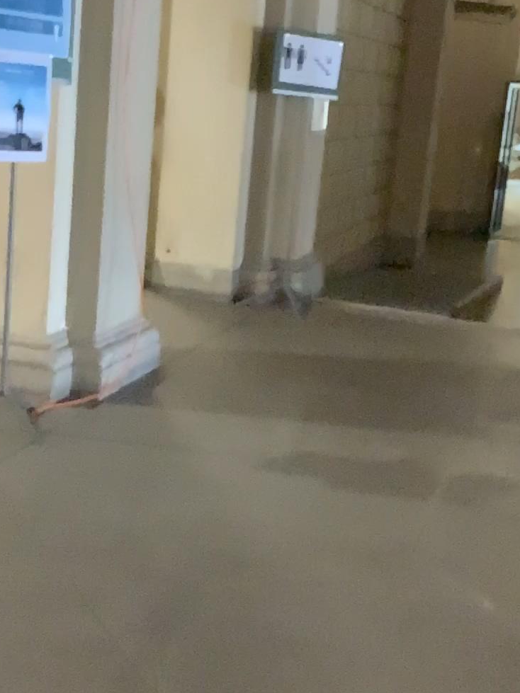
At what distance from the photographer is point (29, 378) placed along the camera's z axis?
16.4 ft

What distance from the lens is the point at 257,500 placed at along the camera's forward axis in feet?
13.8

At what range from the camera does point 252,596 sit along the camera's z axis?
344cm

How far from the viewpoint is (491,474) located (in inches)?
183

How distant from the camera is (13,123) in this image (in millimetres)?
4463

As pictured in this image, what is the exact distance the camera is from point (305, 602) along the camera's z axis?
3435 mm

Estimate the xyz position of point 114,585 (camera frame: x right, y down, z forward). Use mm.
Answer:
(-433, 711, 3427)

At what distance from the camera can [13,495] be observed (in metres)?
4.03

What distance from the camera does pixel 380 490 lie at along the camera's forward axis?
4.42 metres

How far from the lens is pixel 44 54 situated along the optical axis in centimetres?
451
